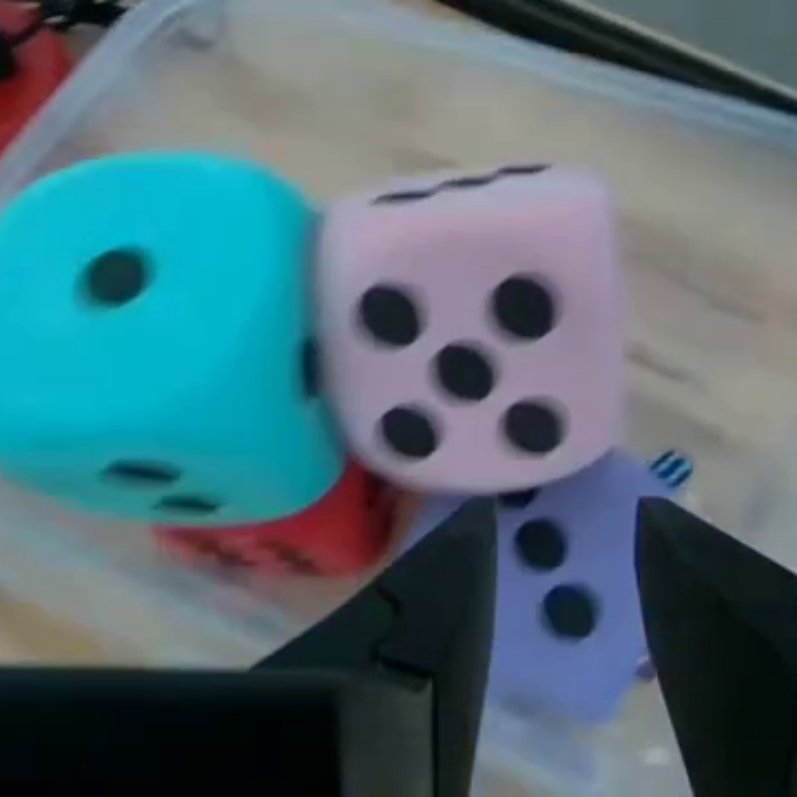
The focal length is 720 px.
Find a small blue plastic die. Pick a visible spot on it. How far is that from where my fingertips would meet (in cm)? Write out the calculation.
Where the fingertips would meet: pixel (569, 522), depth ≈ 10.9 cm
Small blue plastic die: pixel (136, 406), depth ≈ 15.3 cm
Ahead = object depth − fingertip depth = 15.3 − 10.9 = 4.4 cm
Right of the fingertips ≈ -8.8 cm
Down from the fingertips ≈ -1.7 cm
Total distance = √(ahead² + right² + down²) = √(4.4² + (-8.8)² + (-1.7)²) = 10.0 cm
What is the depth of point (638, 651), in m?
0.21
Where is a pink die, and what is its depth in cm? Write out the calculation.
Pixel: (470, 295)
Edge pixels: (324, 348), (621, 316)
Size in the image = √((621 − 324)² + (348 − 316)²) = 299 px
Real size ≈ 7.6 cm
Distance = focal length × real size ÷ size in the image = 720 × 7.6 ÷ 299 = 18.3 cm
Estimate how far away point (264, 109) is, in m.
0.41
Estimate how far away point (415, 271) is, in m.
0.17
